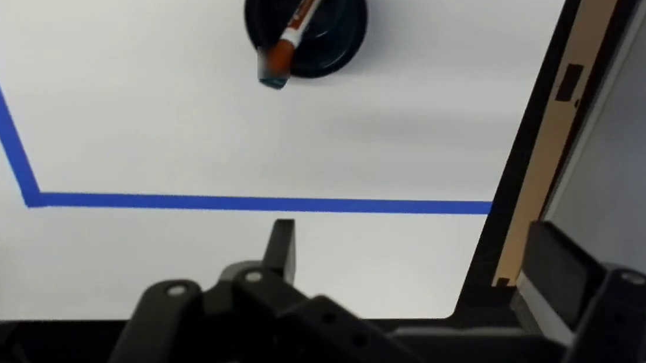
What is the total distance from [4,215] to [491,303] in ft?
6.812

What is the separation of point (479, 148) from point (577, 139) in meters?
1.343

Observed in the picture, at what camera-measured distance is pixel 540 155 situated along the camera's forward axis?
1.688 m

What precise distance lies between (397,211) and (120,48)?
394mm

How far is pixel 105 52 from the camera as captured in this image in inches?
18.40

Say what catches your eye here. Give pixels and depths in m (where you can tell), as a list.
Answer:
- handle (273, 82)
- marker (302, 18): 0.378 m

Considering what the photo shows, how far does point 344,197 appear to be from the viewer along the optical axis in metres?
0.579

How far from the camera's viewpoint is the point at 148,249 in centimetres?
62.5

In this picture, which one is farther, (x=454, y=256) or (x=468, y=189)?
(x=454, y=256)

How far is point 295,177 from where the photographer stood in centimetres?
56.1

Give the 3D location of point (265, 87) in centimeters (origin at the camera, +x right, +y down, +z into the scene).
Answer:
(-6.5, -10.7, 49.3)

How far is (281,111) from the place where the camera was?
509mm

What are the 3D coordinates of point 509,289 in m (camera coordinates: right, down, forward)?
(0.910, 0.528, 2.074)

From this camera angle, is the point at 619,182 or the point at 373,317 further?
the point at 619,182

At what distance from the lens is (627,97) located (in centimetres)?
144.1

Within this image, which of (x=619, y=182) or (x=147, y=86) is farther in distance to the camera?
(x=619, y=182)

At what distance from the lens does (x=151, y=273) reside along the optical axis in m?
0.654

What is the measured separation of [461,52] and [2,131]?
545 mm
